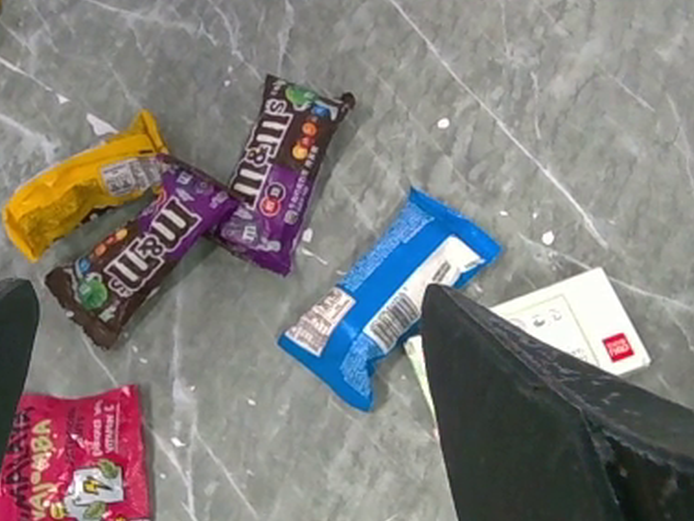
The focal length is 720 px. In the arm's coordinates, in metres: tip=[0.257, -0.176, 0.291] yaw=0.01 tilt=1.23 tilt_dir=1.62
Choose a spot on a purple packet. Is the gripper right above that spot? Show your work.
Purple packet: pixel (275, 179)
Going straight down, the gripper lands at: (330, 416)
Offset right in the picture ≈ -0.028 m
Offset up in the picture ≈ 0.136 m
Picture right, in the arm's axes = (cos(yaw), sin(yaw)) = (cos(0.01), sin(0.01)) = (1.000, 0.010)
Picture up, in the arm's axes = (-sin(yaw), cos(yaw)) = (-0.010, 1.000)
Move = offset right × picture right + offset up × picture up = -0.028 × (1.000, 0.010) + 0.136 × (-0.010, 1.000) = (-0.029, 0.136) m
New position = tip + move = (0.257, -0.176) + (-0.029, 0.136) = (0.228, -0.040) m
Length of the move = √((-0.029)² + 0.136²) = 0.139 m
Lined up (within 0.02 m)? 0.139 ≥ 0.02, so no
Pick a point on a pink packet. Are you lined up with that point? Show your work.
Pink packet: pixel (74, 483)
Going straight down, the gripper lands at: (330, 416)
Offset right in the picture ≈ -0.143 m
Offset up in the picture ≈ -0.037 m
Picture right, in the arm's axes = (cos(yaw), sin(yaw)) = (cos(0.01), sin(0.01)) = (1.000, 0.010)
Picture up, in the arm's axes = (-sin(yaw), cos(yaw)) = (-0.010, 1.000)
Move = offset right × picture right + offset up × picture up = -0.143 × (1.000, 0.010) + (-0.037) × (-0.010, 1.000) = (-0.143, -0.038) m
New position = tip + move = (0.257, -0.176) + (-0.143, -0.038) = (0.114, -0.214) m
Length of the move = √((-0.143)² + (-0.038)²) = 0.148 m
Lined up (within 0.02 m)? 0.148 ≥ 0.02, so no
